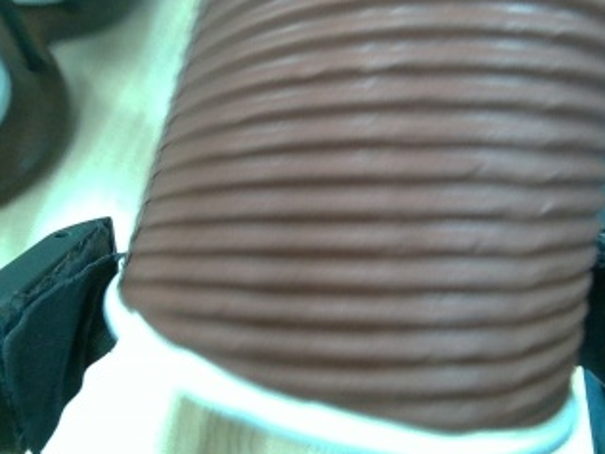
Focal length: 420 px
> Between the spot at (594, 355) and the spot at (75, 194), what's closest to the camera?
The spot at (594, 355)
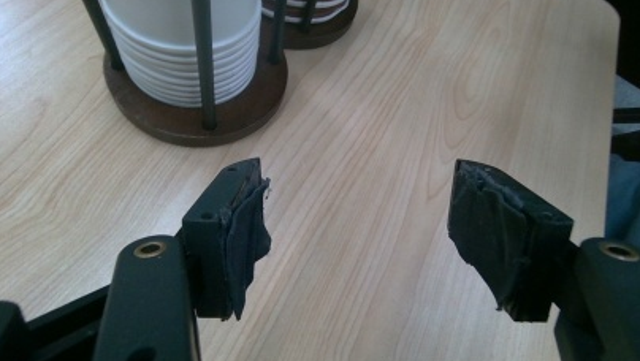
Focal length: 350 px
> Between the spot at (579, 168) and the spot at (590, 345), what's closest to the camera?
The spot at (590, 345)
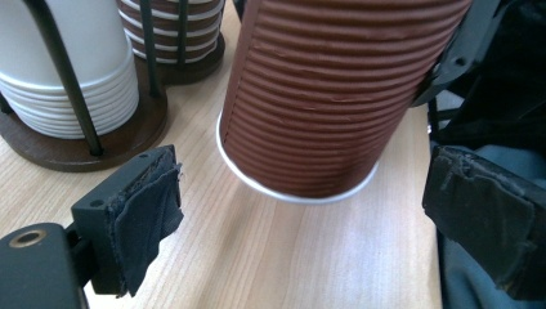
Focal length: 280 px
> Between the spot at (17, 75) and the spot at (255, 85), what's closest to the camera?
The spot at (255, 85)
